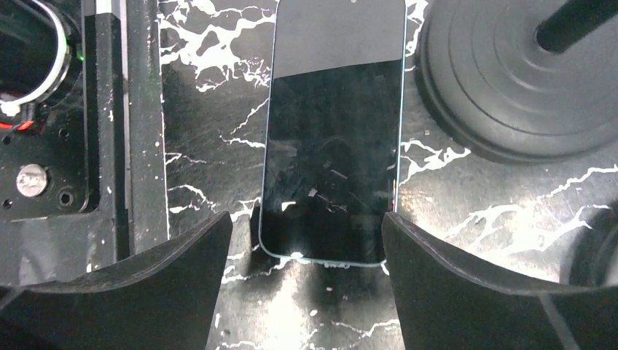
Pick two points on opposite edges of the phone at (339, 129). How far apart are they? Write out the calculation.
True size ≈ 7.2 cm
Endpoints: (267, 125), (399, 134)
Apparent size = √((399 − 267)² + (134 − 125)²) = 132 px
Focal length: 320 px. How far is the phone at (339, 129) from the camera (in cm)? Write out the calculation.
Distance = focal length × true size / apparent size = 320 × 7.2 / 132 = 17.5 cm
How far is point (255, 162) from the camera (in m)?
0.179
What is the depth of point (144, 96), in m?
0.204
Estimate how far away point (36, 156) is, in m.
0.194
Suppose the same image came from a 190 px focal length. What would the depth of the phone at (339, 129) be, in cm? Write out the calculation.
Distance = focal length × true size / apparent size = 190 × 7.2 / 132 = 10.4 cm
